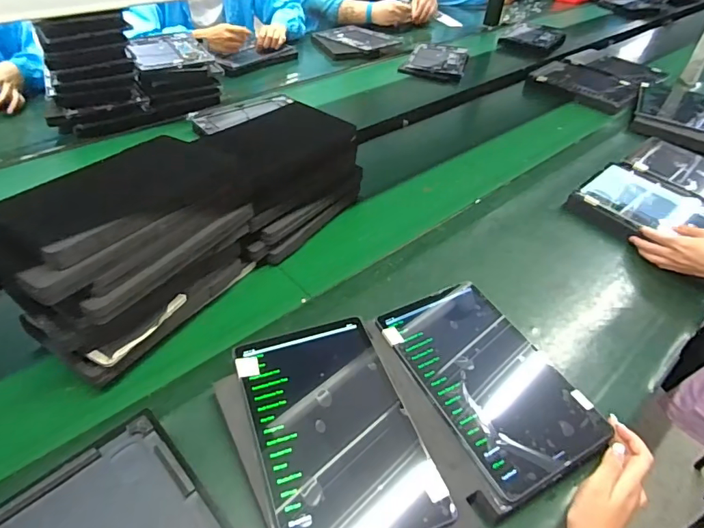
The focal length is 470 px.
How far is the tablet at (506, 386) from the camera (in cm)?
57.2
